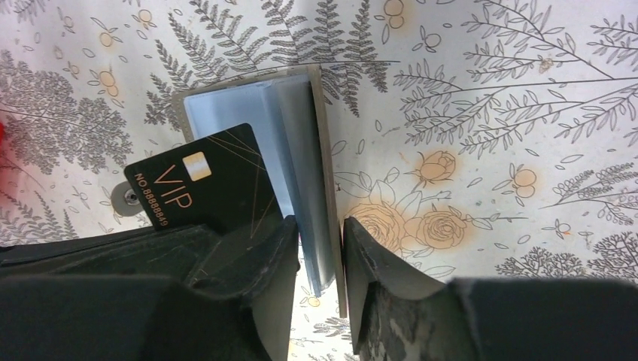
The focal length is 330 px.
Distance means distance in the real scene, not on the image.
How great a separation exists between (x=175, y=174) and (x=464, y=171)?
144 millimetres

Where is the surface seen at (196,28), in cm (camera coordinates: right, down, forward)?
(-7.0, -8.7, 18.1)

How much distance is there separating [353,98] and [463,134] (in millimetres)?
60

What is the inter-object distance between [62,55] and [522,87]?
0.892ft

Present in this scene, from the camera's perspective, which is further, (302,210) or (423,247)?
(423,247)

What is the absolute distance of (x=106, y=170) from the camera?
239mm

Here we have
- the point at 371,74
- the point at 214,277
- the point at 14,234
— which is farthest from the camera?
the point at 14,234

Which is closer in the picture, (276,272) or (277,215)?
(276,272)

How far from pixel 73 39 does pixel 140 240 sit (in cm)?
15.7

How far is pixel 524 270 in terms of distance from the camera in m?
0.189

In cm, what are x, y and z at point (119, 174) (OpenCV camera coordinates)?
(-15.0, -0.7, 23.8)

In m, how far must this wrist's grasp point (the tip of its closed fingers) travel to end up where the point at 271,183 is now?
0.030

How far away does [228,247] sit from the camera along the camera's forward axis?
6.01 inches

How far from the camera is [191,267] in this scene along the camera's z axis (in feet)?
0.468

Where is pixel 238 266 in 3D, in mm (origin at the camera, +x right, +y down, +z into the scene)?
(-23, 22, 89)

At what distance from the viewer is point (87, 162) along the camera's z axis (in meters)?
0.241

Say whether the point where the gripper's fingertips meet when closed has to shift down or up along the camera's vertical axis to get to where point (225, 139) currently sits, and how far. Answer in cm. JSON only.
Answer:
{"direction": "up", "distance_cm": 3.7}

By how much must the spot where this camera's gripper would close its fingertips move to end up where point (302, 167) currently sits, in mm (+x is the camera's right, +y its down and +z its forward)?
(-8, -26, -8)

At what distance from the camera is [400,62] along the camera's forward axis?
0.162 m

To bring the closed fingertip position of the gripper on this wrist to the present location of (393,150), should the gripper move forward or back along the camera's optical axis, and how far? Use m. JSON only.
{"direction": "forward", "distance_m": 0.031}

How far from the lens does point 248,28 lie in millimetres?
173

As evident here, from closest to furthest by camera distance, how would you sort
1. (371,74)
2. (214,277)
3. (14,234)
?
1. (214,277)
2. (371,74)
3. (14,234)

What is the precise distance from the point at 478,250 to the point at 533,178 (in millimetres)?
51

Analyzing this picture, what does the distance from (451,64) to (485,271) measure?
12.3cm

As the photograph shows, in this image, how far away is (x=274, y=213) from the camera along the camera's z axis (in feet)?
0.521

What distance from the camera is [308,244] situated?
0.494 ft

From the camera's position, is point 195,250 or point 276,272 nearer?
point 276,272
